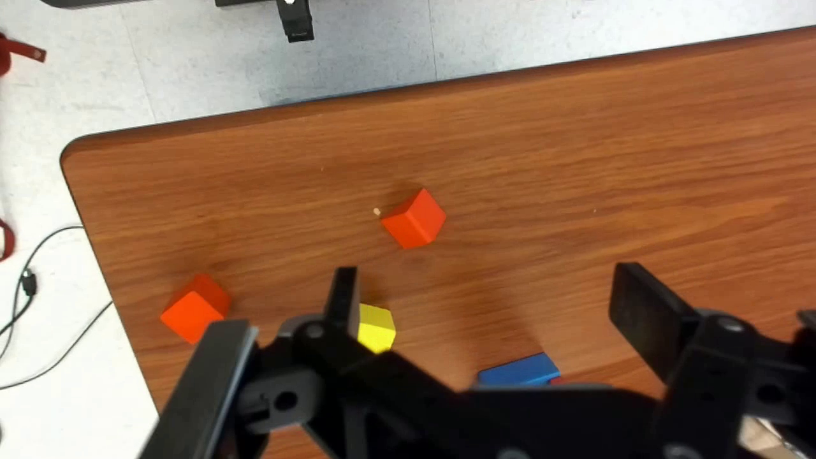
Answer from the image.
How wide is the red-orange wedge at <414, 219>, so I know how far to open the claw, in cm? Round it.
4 cm
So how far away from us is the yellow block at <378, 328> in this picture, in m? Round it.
0.32 m
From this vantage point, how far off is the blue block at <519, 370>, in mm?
382 mm
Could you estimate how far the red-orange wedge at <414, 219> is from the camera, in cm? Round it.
31 cm
